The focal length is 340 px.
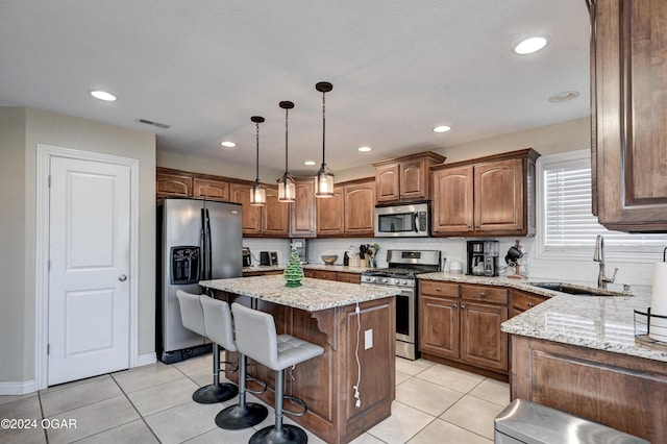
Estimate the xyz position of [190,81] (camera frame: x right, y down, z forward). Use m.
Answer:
(-1.09, -1.07, 2.58)

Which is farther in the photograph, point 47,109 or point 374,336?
point 47,109

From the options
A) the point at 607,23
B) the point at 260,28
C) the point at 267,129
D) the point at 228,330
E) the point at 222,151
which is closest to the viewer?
the point at 607,23

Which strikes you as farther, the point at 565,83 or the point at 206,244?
the point at 206,244

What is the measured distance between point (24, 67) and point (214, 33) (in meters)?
1.48

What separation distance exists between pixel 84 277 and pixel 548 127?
497 cm

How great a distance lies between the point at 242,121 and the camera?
3.45 m

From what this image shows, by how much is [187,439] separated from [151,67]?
2553 millimetres

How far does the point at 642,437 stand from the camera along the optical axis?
121cm

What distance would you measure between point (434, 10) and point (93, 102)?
9.39 ft

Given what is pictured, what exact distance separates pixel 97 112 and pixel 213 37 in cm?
188

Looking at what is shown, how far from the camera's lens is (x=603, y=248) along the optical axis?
3.10m

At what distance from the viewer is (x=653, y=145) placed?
1.06 metres

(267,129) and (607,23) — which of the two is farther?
(267,129)

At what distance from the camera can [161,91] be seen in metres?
2.74

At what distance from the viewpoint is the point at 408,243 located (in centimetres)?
474

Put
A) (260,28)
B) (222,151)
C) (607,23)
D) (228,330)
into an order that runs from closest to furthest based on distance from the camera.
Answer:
(607,23) < (260,28) < (228,330) < (222,151)

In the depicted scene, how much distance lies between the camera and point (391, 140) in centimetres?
407

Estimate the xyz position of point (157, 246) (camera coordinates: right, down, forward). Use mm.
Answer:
(-2058, 287, 3971)

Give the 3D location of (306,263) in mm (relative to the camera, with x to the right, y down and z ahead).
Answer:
(-479, 742, 6109)

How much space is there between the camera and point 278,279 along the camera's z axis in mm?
3256

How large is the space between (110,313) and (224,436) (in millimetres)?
2001

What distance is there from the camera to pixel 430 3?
1.72 metres
